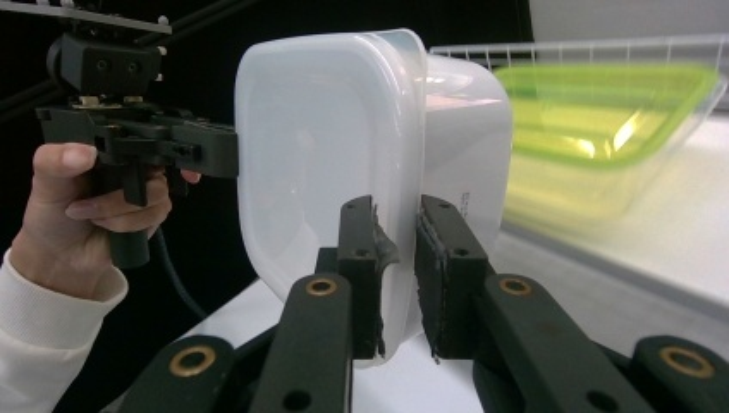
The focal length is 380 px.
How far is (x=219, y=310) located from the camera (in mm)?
598

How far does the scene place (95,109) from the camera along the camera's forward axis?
0.207m

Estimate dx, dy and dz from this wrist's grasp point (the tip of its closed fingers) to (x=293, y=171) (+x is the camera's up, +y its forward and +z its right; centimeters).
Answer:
(2.2, 5.3, -4.0)

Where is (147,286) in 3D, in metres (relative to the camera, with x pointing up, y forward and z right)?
(-0.252, 1.165, -0.680)

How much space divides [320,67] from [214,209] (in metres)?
1.125

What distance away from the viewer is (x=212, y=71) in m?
1.043

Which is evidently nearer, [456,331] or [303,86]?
[456,331]

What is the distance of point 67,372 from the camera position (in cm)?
29.1

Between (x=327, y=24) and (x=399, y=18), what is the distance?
305 mm

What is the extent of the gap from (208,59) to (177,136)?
974 millimetres

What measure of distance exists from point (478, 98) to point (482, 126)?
10 mm

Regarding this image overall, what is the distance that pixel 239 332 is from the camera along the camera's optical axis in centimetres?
54.3

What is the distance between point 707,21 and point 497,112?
1414mm

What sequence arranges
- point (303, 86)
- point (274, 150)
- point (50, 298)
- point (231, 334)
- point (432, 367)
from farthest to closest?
1. point (231, 334)
2. point (432, 367)
3. point (50, 298)
4. point (274, 150)
5. point (303, 86)

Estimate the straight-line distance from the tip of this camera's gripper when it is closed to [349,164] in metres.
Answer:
0.028

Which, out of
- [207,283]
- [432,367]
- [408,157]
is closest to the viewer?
[408,157]

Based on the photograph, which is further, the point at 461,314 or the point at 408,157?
the point at 408,157

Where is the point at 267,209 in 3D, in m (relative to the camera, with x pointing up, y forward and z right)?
(-0.001, 0.185, -0.048)

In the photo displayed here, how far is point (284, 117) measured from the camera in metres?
0.162

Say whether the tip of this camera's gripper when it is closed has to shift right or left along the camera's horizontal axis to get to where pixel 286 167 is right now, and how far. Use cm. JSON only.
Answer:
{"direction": "left", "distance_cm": 4.4}

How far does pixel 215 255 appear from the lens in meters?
1.208

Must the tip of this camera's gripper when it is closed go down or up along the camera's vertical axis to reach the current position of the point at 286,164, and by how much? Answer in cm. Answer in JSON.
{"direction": "up", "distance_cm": 2.5}

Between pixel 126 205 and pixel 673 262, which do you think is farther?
pixel 126 205

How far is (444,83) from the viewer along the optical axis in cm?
13.1

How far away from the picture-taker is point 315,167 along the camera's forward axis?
0.493 ft

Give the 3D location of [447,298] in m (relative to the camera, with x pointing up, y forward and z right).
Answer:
(-0.018, 0.074, 0.017)

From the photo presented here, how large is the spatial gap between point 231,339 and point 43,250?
0.345 m
